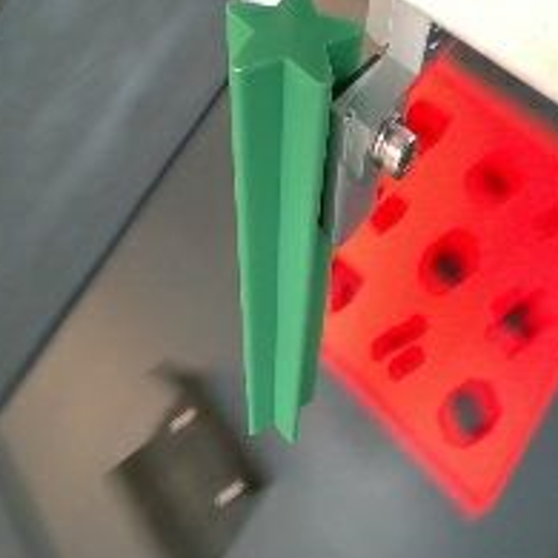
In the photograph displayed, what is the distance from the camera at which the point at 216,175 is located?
1.709 feet

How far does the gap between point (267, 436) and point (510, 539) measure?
0.226 meters

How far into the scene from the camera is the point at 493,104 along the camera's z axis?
392 mm

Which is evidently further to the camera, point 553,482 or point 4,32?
point 4,32

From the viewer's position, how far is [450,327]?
36.9 centimetres

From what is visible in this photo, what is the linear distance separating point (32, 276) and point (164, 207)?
0.533ft

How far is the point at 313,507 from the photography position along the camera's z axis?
16.64 inches

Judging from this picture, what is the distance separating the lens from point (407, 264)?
38.9cm

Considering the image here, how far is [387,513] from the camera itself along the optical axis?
402 mm

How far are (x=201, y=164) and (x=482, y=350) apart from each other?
341 mm

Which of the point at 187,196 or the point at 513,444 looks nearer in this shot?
the point at 513,444

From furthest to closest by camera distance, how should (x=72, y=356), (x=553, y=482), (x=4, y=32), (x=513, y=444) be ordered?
(x=72, y=356), (x=4, y=32), (x=553, y=482), (x=513, y=444)

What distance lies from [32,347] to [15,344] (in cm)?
1.8

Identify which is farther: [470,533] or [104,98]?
[104,98]

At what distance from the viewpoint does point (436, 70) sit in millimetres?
414

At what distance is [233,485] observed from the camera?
441 mm

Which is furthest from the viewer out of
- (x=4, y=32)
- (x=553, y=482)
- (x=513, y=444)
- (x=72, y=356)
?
(x=72, y=356)

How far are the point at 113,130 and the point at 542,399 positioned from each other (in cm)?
47.5

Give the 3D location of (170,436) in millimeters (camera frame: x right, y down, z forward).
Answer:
(-113, 123, 470)

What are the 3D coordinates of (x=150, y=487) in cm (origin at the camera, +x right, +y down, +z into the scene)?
(-12.8, 15.7, 45.2)

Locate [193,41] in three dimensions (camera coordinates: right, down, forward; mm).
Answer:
(-100, -208, 518)

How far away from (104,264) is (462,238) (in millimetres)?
404

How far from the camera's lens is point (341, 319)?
39.7cm
